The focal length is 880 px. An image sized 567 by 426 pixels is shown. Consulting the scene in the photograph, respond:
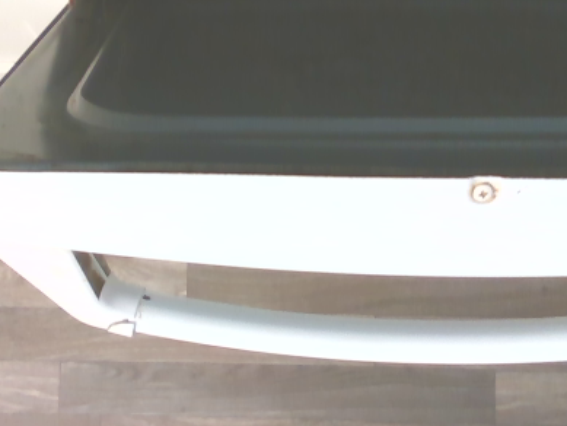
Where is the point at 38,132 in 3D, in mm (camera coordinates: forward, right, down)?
(397, -111, -37)

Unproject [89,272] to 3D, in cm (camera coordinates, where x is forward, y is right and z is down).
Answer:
(38.6, -8.6, 2.6)

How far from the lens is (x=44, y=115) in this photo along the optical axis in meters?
0.418

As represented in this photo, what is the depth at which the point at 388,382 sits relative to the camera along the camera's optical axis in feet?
3.431

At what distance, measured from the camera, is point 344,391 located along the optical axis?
104.2cm

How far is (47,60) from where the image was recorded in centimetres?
50.7

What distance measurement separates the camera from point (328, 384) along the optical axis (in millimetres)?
1042

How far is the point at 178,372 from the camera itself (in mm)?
1036

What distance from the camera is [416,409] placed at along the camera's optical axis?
1044mm

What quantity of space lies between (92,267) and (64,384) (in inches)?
27.01

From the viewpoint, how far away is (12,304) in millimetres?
1036

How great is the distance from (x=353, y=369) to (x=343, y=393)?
0.030m

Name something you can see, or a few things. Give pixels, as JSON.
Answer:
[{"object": "white bar handle", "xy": [395, 337]}]
